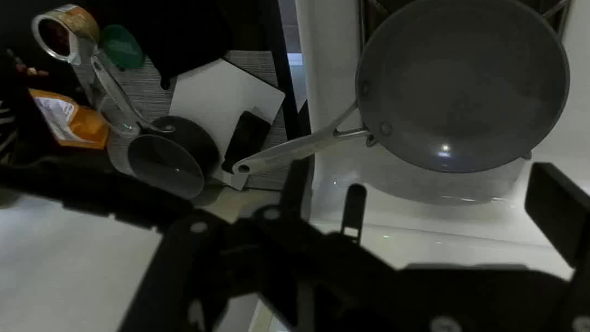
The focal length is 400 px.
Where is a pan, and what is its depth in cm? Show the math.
Position in the image: (462, 72)
Edge pixels: (401, 9), (401, 158)
Span in the image = 158 - 9 = 149 px
Real span ~ 17.4 cm
Distance from the camera = focal length * real span / span in the image = 400 * 17.4 / 149 = 46.7 cm
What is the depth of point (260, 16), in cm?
56.7
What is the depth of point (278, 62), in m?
0.610
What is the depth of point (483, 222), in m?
0.578
